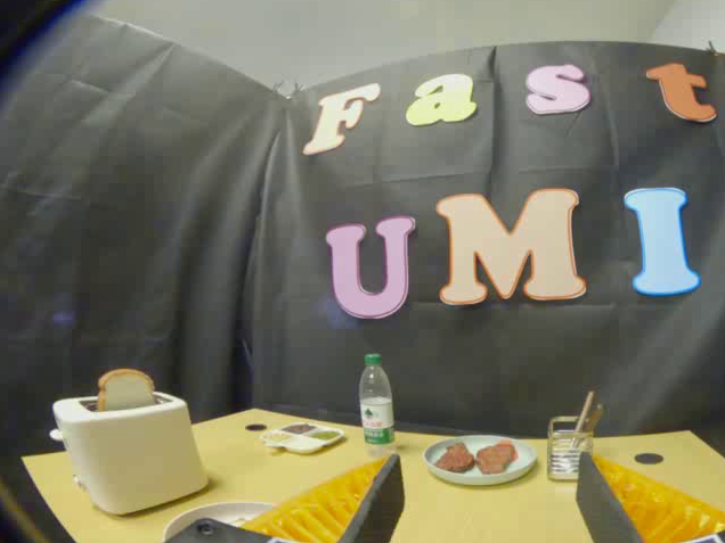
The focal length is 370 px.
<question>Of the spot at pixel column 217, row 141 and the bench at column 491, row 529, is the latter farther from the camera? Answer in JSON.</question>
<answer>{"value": false}</answer>
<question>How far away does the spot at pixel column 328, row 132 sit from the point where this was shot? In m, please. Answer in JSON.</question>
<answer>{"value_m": 1.387}</answer>
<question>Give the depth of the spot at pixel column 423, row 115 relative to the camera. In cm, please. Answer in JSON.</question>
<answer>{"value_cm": 118.0}</answer>
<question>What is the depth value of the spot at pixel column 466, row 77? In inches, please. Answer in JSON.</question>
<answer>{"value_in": 44.6}</answer>
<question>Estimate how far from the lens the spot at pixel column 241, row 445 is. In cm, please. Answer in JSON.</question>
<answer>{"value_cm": 78.7}</answer>
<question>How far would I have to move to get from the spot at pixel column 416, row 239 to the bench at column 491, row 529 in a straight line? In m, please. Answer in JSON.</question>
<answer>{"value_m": 0.885}</answer>
